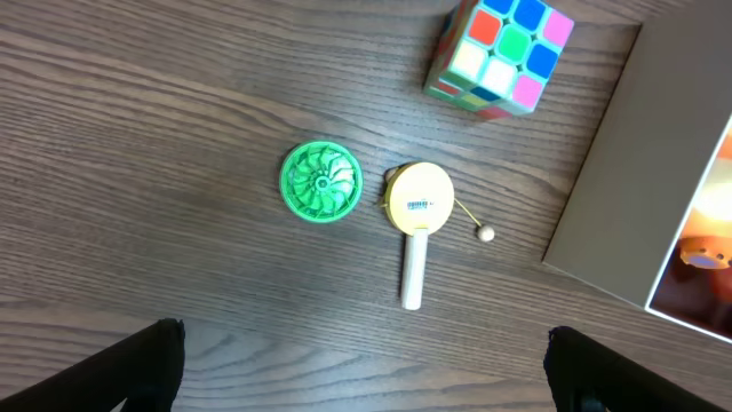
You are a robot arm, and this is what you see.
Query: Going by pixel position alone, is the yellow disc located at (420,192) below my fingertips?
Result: no
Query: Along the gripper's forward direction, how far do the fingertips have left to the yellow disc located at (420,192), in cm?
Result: 15.7
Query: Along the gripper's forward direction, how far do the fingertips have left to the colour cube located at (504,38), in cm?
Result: 15.2
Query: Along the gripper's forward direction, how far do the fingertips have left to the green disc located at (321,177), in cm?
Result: 14.4
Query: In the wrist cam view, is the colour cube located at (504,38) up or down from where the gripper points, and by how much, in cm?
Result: up 6.6
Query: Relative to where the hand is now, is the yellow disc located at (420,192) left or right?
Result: right
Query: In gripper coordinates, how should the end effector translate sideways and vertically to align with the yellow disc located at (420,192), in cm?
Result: right 3.5, down 2.8
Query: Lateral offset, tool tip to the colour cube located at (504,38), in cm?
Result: right 7.5
